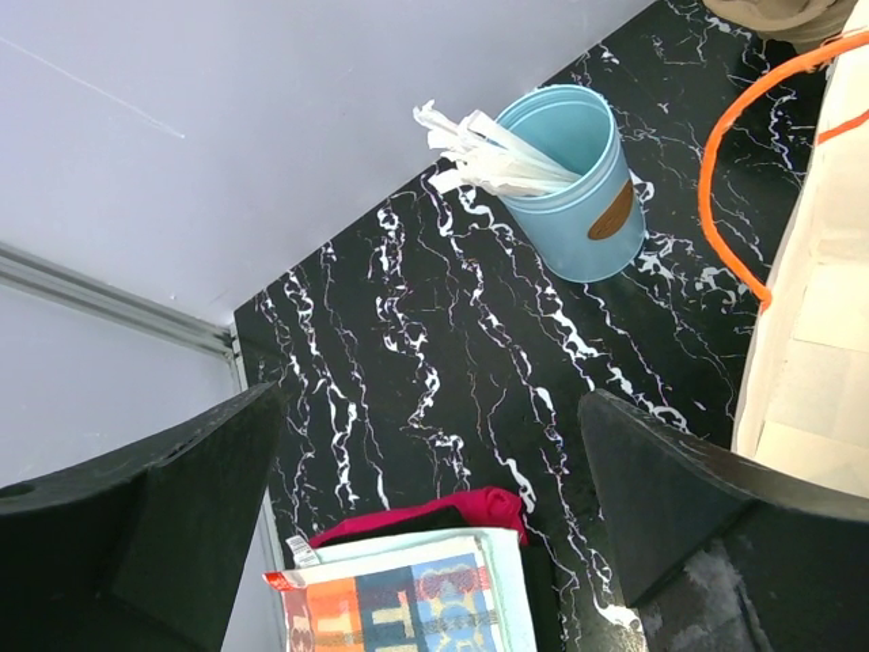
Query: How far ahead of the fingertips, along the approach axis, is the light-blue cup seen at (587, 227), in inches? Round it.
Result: approx. 10 inches
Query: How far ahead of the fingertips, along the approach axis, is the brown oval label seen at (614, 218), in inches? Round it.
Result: approx. 11 inches
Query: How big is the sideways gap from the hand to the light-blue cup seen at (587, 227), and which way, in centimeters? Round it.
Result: right 12 centimeters
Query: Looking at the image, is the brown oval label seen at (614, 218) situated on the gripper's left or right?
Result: right
